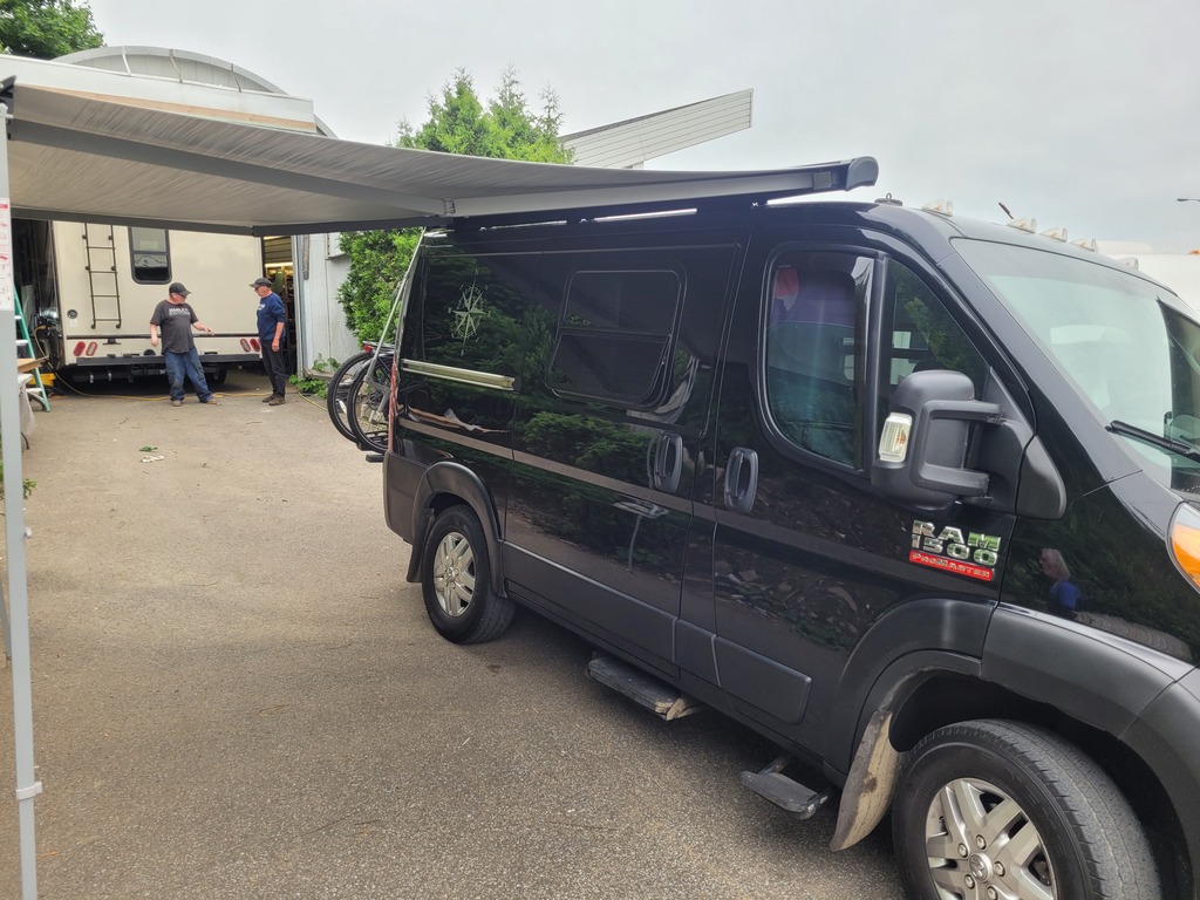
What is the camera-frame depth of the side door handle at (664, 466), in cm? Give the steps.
Edge pixels: (668, 432), (663, 491)
Physical size across the view ≈ 21.3 cm
Apparent size = √((668 - 663)² + (491 - 432)²) = 59 px
Focal length ≈ 900 px
Distance = focal length × physical size / apparent size = 900 × 21.3 / 59 = 324.9 cm
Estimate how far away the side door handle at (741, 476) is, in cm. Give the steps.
Edge pixels: (743, 447), (738, 511)
Physical size across the view ≈ 21.1 cm
Apparent size = √((743 - 738)² + (511 - 447)²) = 64 px
Distance = focal length × physical size / apparent size = 900 × 21.1 / 64 = 296.7 cm
